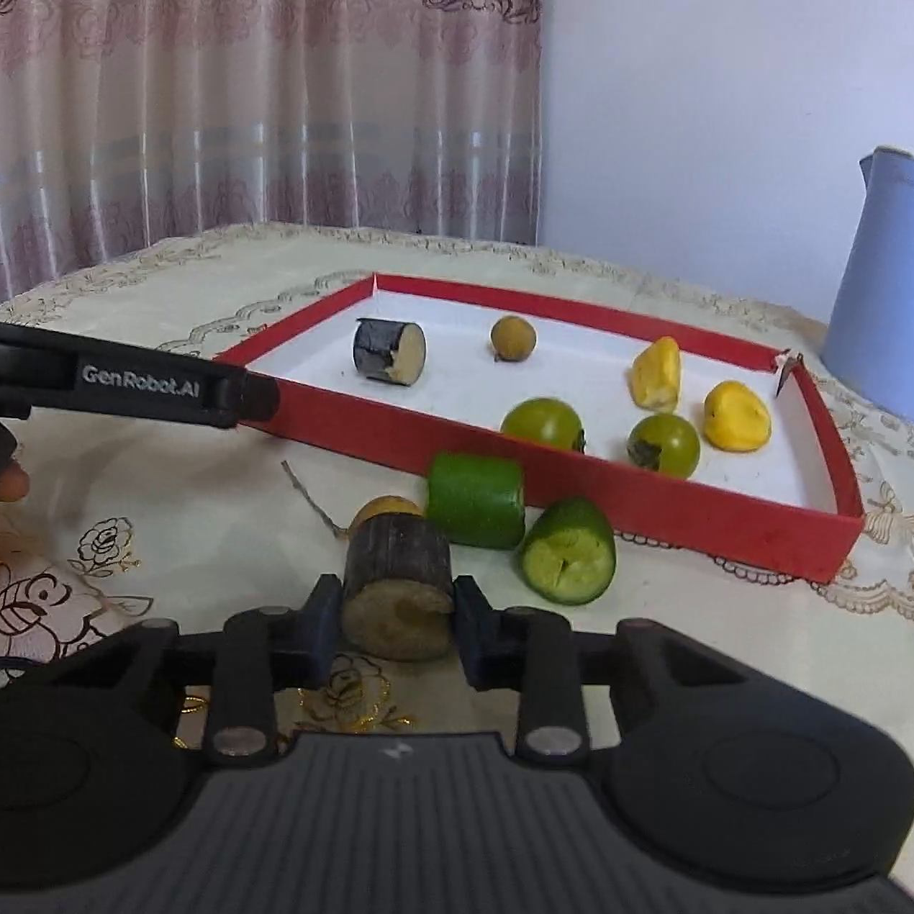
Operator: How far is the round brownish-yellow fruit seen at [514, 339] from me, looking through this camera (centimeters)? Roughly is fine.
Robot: 32 centimeters.
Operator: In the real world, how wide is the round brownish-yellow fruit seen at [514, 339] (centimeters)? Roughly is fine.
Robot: 3 centimeters.
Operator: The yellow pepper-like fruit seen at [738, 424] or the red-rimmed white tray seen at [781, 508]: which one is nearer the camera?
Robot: The red-rimmed white tray.
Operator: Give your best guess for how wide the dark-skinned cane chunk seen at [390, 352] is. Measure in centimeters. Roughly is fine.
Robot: 4 centimeters.
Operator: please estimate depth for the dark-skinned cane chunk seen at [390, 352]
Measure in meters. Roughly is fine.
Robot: 0.28 meters.
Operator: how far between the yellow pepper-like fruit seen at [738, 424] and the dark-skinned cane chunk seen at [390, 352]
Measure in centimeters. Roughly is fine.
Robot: 19 centimeters.
